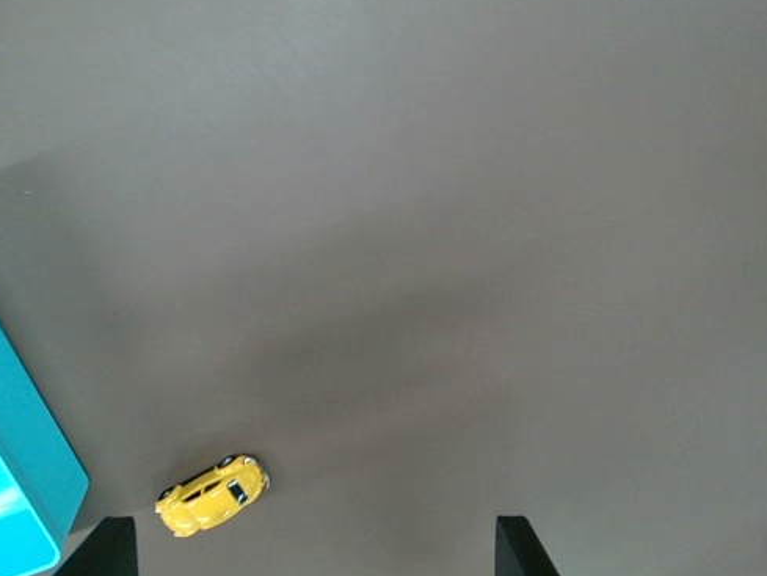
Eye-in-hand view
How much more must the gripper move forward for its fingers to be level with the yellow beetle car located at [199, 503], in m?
0.377 m.

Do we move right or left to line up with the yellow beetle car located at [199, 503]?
Left.

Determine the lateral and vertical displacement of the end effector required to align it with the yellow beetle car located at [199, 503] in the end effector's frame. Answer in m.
0.133 m to the left / 0.160 m down.

